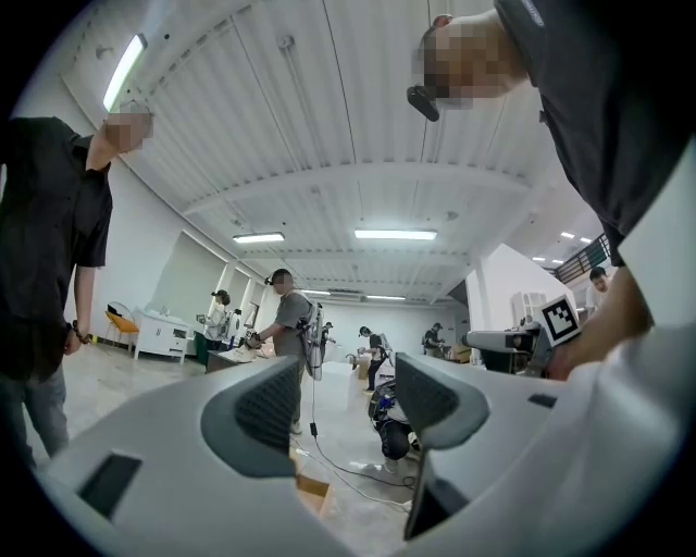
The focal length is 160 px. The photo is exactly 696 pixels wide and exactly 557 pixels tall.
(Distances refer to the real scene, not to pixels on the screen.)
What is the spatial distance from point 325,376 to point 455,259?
3094 millimetres

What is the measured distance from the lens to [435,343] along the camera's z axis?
4025mm

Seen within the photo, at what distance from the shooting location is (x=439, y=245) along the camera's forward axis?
267.9 cm

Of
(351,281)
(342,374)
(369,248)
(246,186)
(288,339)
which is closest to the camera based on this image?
(288,339)

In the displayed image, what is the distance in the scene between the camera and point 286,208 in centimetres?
230.1

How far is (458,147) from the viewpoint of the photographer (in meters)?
1.172

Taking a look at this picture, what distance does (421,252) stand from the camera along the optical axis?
2.990 meters

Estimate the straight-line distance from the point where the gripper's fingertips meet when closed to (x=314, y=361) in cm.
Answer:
141.9

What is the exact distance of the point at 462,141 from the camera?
1.107 metres

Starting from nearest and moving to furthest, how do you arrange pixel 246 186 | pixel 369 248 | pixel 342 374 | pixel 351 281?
1. pixel 246 186
2. pixel 342 374
3. pixel 369 248
4. pixel 351 281

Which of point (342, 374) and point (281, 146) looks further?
point (342, 374)

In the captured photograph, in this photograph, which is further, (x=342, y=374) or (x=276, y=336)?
(x=342, y=374)

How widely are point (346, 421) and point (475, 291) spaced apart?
330.5cm

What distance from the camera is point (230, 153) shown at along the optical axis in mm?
1410

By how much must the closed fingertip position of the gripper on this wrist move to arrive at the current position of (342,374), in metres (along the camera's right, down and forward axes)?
(-0.100, 1.385, 2.092)

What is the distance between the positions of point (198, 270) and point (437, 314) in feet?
20.881

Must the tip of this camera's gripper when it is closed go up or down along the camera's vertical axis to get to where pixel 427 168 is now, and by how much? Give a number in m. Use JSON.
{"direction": "up", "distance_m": 1.170}

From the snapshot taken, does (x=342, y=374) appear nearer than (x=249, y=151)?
No

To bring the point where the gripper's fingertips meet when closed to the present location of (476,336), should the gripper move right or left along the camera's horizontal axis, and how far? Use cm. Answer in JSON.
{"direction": "right", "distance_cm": 17.5}

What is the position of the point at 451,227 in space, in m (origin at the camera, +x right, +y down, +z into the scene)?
(1.600, -0.766, 2.227)

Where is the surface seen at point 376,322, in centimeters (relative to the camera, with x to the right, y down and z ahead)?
(85.3, 135.3, 474.8)

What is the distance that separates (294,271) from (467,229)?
4131 mm

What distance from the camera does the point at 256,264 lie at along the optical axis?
4.252 m

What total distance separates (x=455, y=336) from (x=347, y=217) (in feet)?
15.433

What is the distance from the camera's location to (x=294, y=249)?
11.324ft

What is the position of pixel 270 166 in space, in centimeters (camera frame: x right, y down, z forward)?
(-93.2, -132.3, 163.1)

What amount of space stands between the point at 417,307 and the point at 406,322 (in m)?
0.588
